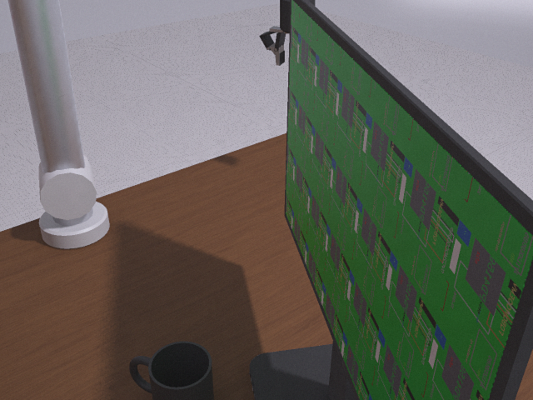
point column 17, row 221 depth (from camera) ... 2.59 m
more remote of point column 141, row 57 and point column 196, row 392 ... point column 141, row 57
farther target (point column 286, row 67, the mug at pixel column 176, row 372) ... point column 286, row 67
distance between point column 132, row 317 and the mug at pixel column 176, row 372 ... 0.16 m
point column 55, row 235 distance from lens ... 0.96 m
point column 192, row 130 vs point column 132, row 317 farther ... point column 192, row 130
